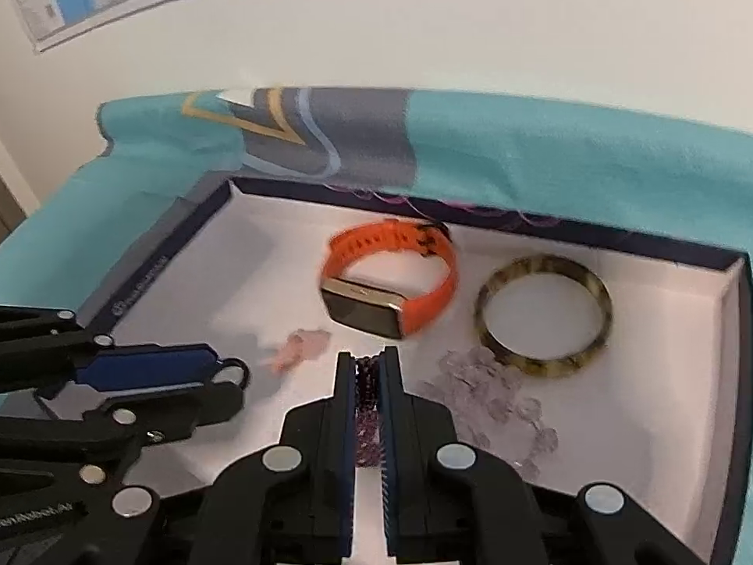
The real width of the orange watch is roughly 3 in.
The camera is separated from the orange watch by 8 in.
